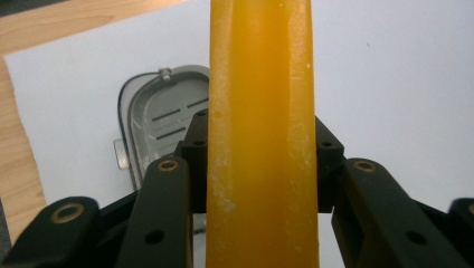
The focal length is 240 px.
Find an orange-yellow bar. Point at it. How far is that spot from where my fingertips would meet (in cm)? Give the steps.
Where the fingertips would meet: pixel (247, 123), depth ≈ 10.8 cm
Orange-yellow bar: pixel (262, 198), depth ≈ 7.1 cm
Ahead = object depth - fingertip depth = 7.1 - 10.8 = -3.7 cm
Right of the fingertips ≈ 0.3 cm
Down from the fingertips ≈ 2.3 cm
Total distance = √(ahead² + right² + down²) = √((-3.7)² + 0.3² + 2.3²) = 4.4 cm
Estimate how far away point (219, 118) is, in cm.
7.5
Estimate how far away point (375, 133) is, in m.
0.248
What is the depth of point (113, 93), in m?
0.229
